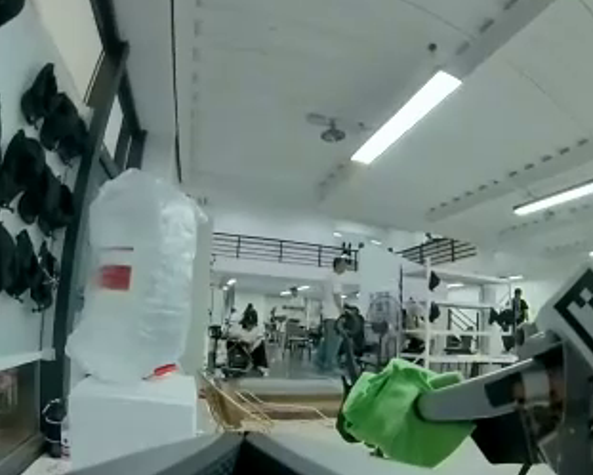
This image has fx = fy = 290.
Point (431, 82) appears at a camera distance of 177.4 cm.
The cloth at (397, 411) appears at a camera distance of 20.9 cm.
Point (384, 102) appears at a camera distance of 244.4 cm.
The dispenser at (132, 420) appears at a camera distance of 44.2 cm.
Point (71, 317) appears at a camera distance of 97.0 cm.
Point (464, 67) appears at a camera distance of 180.4 cm.
